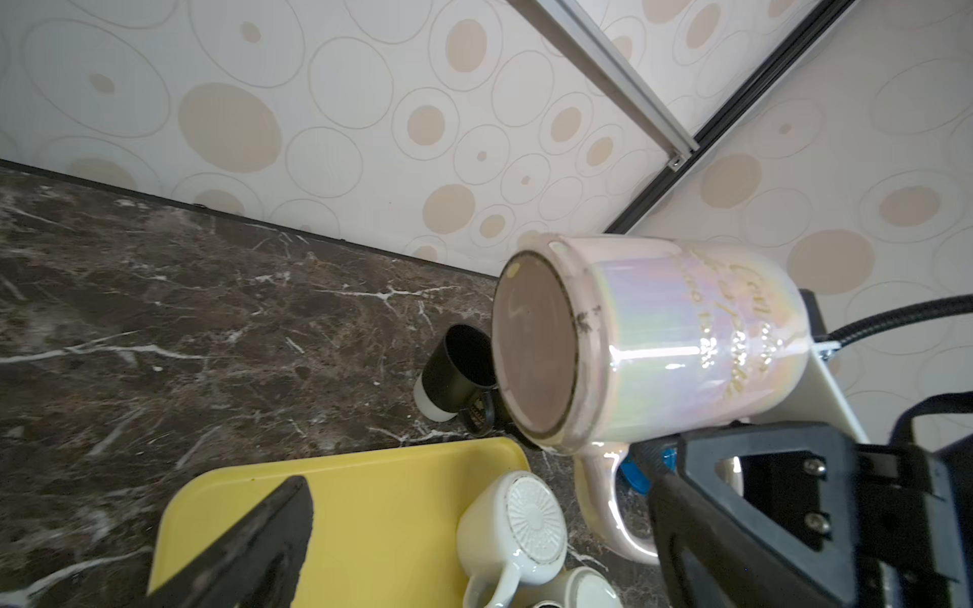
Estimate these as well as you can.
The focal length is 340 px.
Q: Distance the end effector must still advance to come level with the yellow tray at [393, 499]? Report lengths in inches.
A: 6.8 in
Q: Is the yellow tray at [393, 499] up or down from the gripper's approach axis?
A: Down
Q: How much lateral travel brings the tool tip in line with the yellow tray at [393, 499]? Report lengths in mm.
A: Left by 90 mm
